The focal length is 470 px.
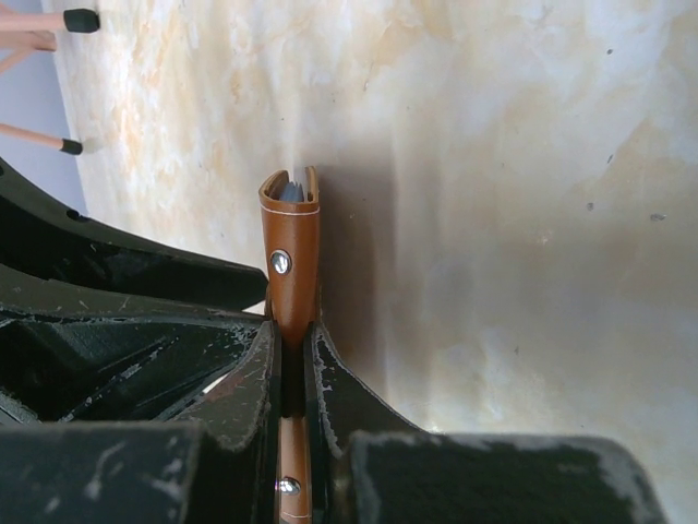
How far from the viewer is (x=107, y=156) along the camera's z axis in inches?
19.34

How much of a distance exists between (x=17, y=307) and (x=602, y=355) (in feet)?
0.495

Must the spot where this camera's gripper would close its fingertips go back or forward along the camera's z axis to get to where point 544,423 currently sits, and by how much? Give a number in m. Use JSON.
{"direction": "back", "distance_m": 0.021}

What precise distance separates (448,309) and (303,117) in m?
0.094

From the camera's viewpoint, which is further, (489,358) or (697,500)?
(489,358)

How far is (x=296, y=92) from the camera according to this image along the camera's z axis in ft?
0.608

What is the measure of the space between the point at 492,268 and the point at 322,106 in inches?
3.45

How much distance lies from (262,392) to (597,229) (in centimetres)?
7.9

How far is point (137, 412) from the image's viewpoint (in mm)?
159

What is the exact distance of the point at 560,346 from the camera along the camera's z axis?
0.119 m

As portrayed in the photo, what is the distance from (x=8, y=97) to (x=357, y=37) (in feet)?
2.427

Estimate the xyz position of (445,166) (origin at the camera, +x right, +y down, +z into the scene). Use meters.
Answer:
(0.027, -0.027, 0.135)

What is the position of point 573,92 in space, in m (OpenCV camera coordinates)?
(0.047, -0.036, 0.104)

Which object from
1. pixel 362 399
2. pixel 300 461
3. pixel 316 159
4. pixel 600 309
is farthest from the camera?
pixel 316 159

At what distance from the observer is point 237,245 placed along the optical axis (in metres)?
0.262

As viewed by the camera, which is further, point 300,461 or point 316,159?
point 316,159

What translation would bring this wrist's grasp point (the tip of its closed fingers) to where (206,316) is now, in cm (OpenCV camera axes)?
(-3.2, -0.3, 0.8)

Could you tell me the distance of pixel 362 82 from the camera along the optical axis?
0.506 ft

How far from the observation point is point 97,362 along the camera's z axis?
5.74 inches

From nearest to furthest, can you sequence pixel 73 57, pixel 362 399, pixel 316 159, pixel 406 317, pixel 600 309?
pixel 362 399
pixel 600 309
pixel 406 317
pixel 316 159
pixel 73 57

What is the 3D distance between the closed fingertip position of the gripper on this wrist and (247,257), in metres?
0.117

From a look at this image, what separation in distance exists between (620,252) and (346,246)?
0.317 feet

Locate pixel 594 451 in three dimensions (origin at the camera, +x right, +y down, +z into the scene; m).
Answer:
(0.017, 0.013, 0.034)

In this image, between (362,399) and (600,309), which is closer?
(362,399)

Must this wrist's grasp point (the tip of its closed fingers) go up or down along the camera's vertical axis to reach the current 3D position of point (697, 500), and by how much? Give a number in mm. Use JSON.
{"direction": "down", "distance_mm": 27}

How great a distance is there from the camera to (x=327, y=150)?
0.177m

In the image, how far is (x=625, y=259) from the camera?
0.338ft
